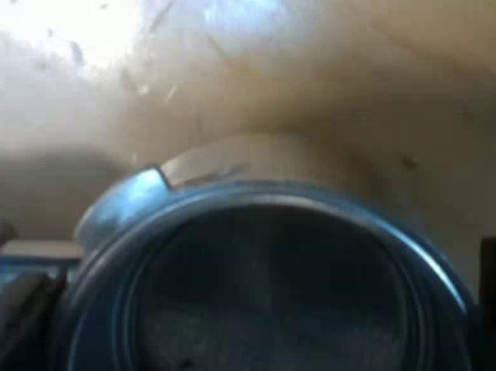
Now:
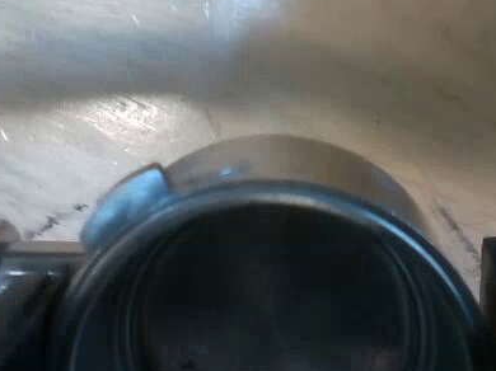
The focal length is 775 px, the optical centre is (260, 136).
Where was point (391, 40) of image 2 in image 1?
hidden
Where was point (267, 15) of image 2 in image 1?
hidden
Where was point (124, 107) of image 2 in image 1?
hidden
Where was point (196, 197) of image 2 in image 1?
moved
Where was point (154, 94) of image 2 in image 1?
hidden
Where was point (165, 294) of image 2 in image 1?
moved
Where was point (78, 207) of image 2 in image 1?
out of view
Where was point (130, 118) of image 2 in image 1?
hidden
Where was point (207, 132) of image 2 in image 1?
hidden
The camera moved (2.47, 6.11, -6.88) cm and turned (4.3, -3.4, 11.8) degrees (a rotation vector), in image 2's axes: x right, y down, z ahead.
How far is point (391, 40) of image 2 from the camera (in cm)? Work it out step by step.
Same point in image 1: hidden, so can't triangulate
Estimated depth ≈ 21.7 cm
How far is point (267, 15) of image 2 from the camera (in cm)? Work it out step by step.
Same point in image 1: hidden, so can't triangulate
Estimated depth ≈ 21.9 cm
